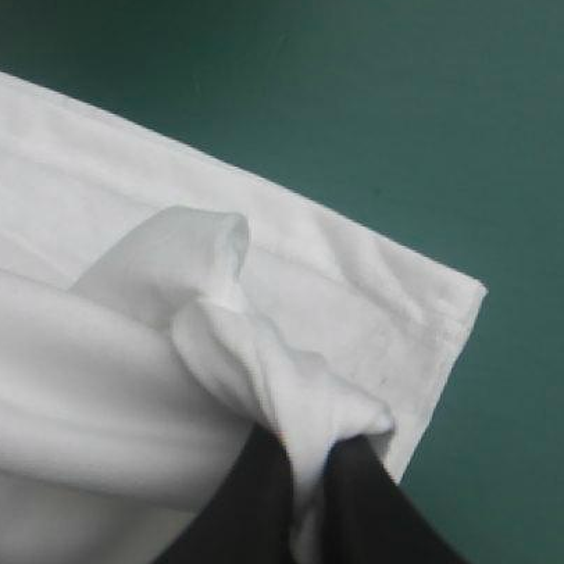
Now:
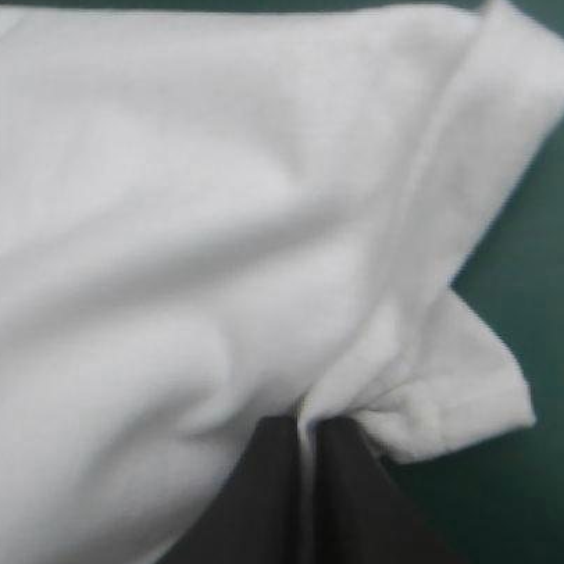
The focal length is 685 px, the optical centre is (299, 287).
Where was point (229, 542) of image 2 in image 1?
on the gripper
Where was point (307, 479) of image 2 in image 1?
on the gripper
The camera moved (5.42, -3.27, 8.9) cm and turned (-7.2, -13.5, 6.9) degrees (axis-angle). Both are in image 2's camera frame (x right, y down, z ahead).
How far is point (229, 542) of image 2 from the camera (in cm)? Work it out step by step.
In image 1: it moves with the camera, so can't triangulate
Depth ≈ 8.0 cm
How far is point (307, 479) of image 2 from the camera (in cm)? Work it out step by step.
In image 1: it moves with the camera, so can't triangulate
Depth ≈ 11.1 cm
